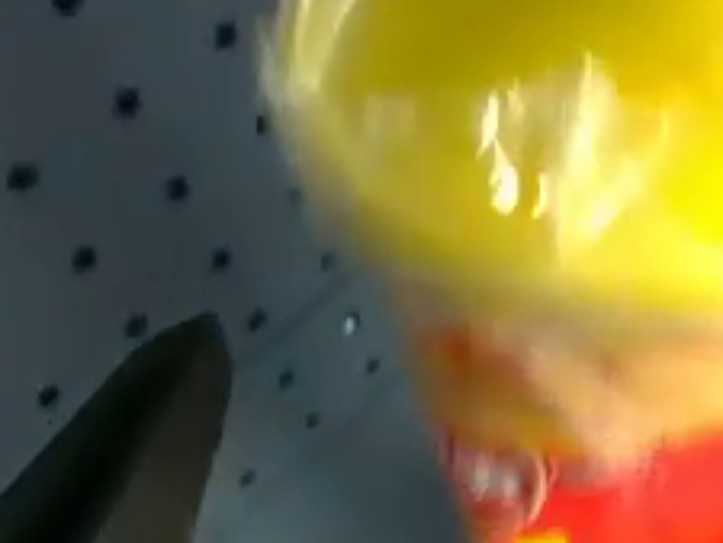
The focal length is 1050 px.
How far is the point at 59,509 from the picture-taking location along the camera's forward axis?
3.81 inches

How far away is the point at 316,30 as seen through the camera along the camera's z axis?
0.11m

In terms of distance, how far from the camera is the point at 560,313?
0.10 meters

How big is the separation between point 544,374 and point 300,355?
0.20 meters

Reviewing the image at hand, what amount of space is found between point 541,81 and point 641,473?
0.05 metres

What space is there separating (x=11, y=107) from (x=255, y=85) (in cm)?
5.5

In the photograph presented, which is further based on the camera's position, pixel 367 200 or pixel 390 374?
pixel 390 374

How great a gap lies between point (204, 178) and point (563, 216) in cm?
17.3

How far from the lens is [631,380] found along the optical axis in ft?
0.35

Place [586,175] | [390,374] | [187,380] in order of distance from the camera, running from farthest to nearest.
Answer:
1. [390,374]
2. [187,380]
3. [586,175]

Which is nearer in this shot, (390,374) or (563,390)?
(563,390)

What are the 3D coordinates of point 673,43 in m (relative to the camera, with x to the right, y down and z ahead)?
(0.028, -0.020, 0.095)

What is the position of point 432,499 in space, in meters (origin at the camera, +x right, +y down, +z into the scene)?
(0.021, 0.067, 0.309)

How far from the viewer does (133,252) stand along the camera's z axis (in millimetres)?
255

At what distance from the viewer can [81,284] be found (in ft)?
0.82

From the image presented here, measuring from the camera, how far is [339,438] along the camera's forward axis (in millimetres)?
331

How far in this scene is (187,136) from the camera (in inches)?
9.83

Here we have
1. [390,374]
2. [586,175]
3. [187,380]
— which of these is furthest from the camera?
[390,374]

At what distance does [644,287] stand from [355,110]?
0.03m

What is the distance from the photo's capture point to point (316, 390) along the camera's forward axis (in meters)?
0.32

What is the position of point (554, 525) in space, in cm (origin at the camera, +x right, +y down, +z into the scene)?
(2.6, 3.4, 14.0)

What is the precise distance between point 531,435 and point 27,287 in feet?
0.49
